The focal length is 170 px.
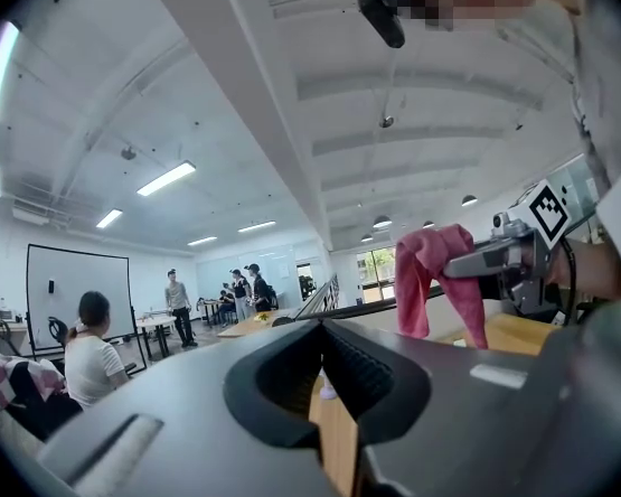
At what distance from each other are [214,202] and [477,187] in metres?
9.71

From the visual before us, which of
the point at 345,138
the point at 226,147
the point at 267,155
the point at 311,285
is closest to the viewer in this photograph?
the point at 267,155

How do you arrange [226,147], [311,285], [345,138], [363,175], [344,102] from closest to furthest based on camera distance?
[344,102] → [226,147] → [345,138] → [363,175] → [311,285]

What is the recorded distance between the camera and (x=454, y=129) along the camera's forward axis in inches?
111.55

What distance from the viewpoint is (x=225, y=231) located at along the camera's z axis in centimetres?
609.3

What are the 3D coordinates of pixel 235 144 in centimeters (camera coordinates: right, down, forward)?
(-142.6, -191.0, 271.5)

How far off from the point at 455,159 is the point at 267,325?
6642 mm

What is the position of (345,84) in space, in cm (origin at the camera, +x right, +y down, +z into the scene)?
(45.1, -231.2, 174.7)

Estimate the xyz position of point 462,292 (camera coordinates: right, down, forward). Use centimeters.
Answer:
(18.6, 5.7, 16.0)

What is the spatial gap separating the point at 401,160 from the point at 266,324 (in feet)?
16.29

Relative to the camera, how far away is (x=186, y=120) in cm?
185.8

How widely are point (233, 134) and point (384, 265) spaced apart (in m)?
5.87

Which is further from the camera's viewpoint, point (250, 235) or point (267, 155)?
point (250, 235)

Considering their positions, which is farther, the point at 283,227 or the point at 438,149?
the point at 283,227

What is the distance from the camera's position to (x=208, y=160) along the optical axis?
2898 millimetres

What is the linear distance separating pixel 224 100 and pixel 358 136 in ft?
8.69

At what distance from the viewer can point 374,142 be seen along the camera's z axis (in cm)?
313.0

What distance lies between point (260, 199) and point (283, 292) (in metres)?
3.12

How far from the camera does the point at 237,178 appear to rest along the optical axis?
147.59 inches

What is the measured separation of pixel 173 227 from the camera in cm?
519.4

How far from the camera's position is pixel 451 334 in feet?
2.44

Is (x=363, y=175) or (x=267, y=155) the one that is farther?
(x=363, y=175)

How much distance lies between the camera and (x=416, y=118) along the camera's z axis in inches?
102.39
